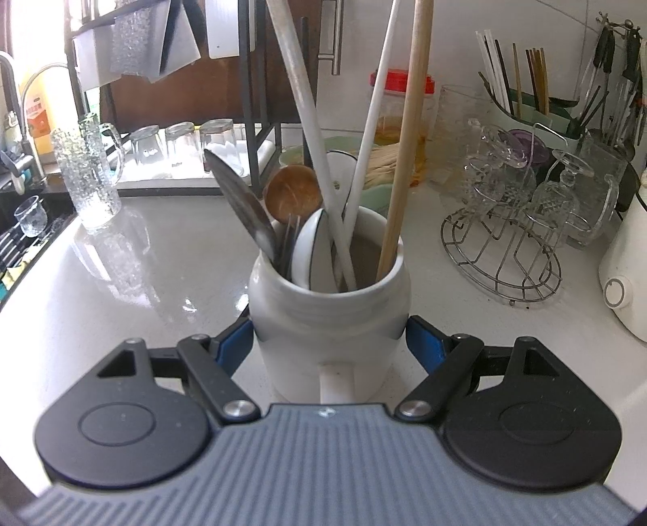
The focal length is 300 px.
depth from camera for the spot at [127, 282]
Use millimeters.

about 272mm

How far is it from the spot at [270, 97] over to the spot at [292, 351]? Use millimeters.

about 379mm

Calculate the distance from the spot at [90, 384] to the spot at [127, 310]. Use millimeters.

about 244mm

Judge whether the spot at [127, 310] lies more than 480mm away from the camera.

nope

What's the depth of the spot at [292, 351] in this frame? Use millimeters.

about 113mm

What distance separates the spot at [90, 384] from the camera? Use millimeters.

about 50mm

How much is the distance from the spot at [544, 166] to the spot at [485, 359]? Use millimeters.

about 301mm

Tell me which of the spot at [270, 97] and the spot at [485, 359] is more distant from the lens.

the spot at [270, 97]

